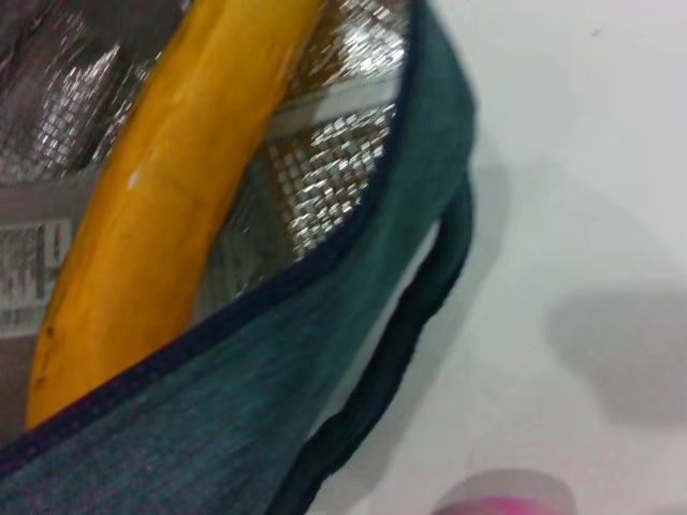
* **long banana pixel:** (162, 205)
